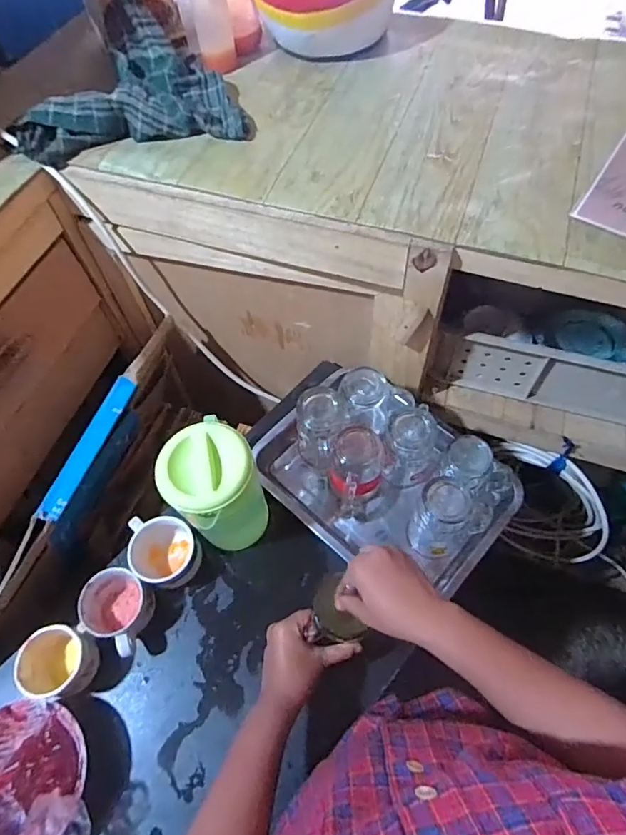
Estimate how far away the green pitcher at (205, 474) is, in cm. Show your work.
Endpoints: (170, 438), (264, 533)
Real size ≈ 17.1 cm
Size in the image = √((264 − 170)² + (533 − 438)²) = 134 px
Focal length ≈ 490 px
Distance from the camera = focal length × real size ÷ size in the image = 490 × 17.1 ÷ 134 = 62.5 cm
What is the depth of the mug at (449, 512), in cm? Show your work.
Endpoints: (468, 488), (412, 551)
Real size ≈ 11.4 cm
Size in the image = √((468 − 412)² + (551 − 488)²) = 84 px
Distance from the camera = focal length × real size ÷ size in the image = 490 × 11.4 ÷ 84 = 66.5 cm
